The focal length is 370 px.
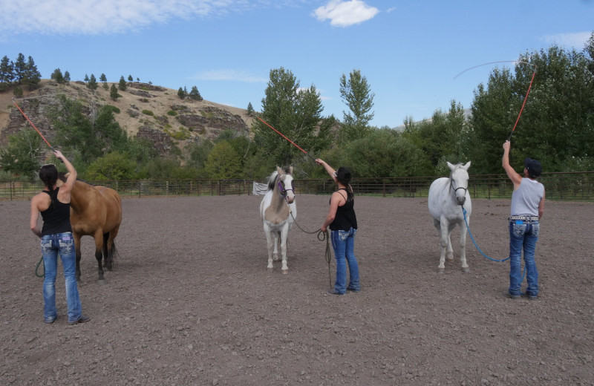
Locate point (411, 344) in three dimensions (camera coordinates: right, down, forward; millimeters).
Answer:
(1046, 1384, 3344)

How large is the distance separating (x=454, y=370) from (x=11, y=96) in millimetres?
96090

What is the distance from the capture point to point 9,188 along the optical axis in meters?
28.5

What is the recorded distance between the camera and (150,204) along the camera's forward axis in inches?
826

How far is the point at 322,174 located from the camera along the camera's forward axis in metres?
34.7

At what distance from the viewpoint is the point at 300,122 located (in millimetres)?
39938

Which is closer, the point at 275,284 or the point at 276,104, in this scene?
the point at 275,284

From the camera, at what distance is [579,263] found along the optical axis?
6004 mm

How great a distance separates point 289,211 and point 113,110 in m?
84.8

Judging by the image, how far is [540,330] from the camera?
3.55 m

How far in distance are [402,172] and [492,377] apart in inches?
1097

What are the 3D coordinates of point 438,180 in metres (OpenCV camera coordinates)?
(2.80, -0.26, 7.27)

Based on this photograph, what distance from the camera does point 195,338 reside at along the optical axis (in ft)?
11.6

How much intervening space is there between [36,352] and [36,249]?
601cm

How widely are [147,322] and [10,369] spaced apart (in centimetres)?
121

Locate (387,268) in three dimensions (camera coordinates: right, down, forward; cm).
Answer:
(151, 126, 615)

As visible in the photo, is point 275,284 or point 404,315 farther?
point 275,284

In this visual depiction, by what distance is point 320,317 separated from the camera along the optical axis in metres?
4.04

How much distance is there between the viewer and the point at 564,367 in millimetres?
2867

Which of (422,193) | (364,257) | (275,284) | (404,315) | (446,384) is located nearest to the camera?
(446,384)

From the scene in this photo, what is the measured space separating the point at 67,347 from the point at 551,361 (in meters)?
4.18

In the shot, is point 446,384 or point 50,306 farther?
point 50,306

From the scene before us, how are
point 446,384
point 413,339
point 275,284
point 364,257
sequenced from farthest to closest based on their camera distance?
1. point 364,257
2. point 275,284
3. point 413,339
4. point 446,384
